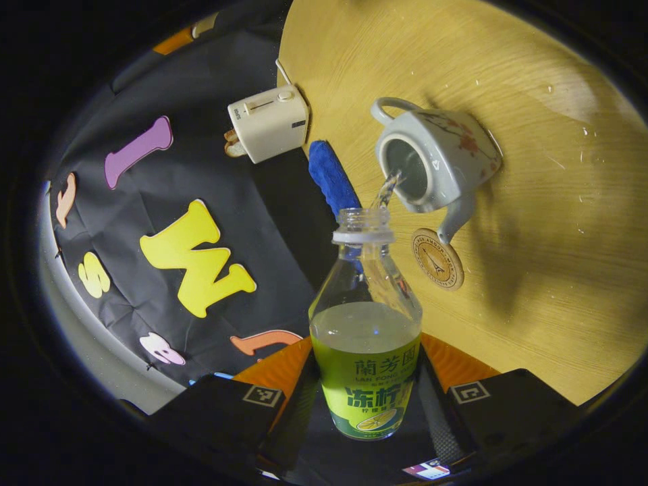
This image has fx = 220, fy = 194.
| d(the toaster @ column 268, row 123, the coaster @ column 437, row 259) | 38.0cm. |
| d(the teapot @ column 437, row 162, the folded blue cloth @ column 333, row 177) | 37.0cm. |
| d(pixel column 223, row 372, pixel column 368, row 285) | 95.1cm. |
